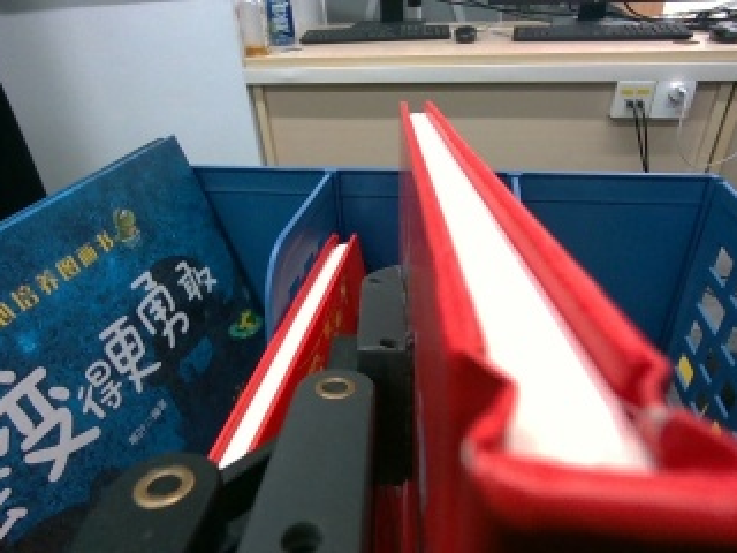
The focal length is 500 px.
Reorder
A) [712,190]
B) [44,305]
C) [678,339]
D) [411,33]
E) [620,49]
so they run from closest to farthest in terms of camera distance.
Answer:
[44,305], [712,190], [678,339], [620,49], [411,33]

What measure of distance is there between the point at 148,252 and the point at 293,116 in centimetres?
124.0

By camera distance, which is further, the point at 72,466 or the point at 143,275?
the point at 143,275

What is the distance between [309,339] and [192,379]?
86mm

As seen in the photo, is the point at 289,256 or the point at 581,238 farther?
the point at 581,238

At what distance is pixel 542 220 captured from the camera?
0.22 meters

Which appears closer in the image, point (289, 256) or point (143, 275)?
point (289, 256)

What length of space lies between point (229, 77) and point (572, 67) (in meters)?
0.87

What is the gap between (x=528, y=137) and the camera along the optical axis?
4.149ft

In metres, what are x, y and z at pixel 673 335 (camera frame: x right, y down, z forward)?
(0.145, 0.028, 0.231)

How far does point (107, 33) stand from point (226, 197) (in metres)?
1.39

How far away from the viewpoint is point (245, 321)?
26.8 centimetres

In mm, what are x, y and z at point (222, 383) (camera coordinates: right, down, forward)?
(-71, 52, 246)

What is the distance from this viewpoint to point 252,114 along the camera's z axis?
1.38 meters

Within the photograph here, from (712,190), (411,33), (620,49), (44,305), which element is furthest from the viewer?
(411,33)

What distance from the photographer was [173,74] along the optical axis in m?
1.36

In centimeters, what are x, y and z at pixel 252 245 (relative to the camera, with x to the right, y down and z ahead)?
(-6.0, -1.6, 26.3)

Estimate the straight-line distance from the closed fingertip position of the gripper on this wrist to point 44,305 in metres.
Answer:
0.13

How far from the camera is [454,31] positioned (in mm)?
1425

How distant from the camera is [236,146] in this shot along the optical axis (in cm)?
144.2

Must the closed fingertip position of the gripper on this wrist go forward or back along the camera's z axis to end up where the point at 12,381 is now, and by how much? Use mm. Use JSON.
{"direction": "forward", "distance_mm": 46}

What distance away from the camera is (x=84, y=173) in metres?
1.60

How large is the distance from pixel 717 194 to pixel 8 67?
1.79 meters

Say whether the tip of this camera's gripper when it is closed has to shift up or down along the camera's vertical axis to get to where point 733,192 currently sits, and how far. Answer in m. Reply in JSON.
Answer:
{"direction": "up", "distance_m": 0.041}

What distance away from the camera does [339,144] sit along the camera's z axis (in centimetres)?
138.6

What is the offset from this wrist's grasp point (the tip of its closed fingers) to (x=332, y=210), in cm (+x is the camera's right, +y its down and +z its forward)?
(-2.9, -3.9, 11.8)

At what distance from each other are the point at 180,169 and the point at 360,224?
0.09 meters
